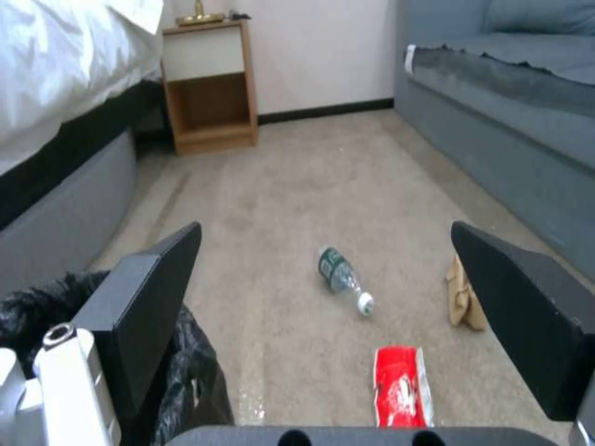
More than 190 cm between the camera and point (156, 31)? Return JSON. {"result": false}
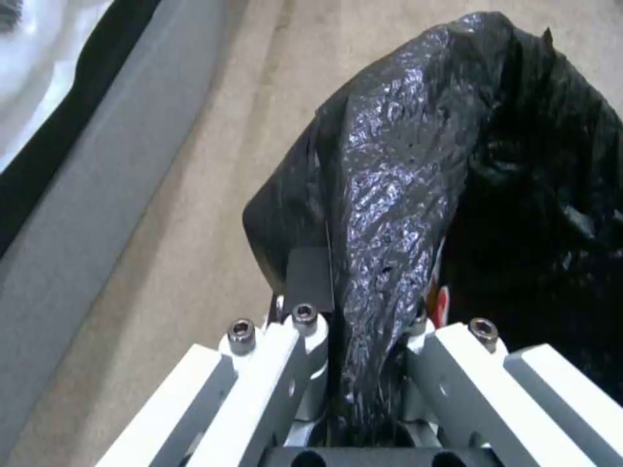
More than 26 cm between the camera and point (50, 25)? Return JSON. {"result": true}
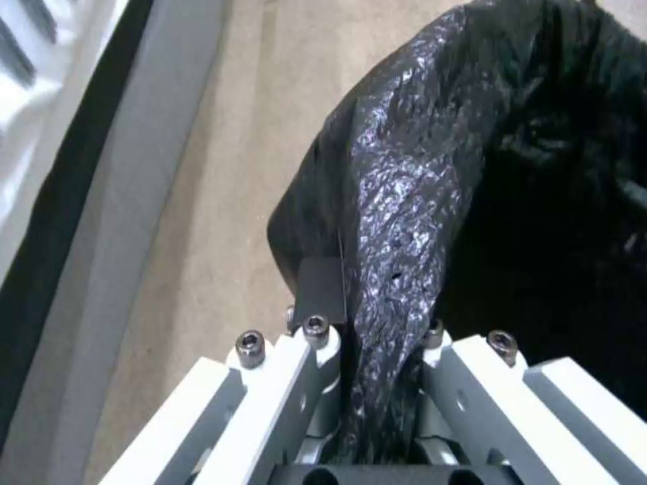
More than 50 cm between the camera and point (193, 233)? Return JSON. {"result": true}
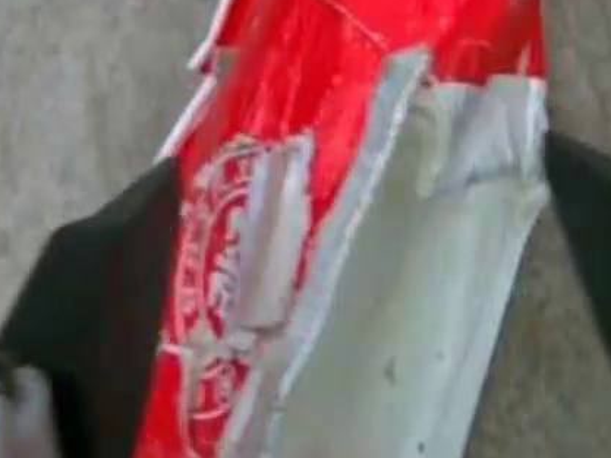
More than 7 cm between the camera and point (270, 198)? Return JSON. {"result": true}
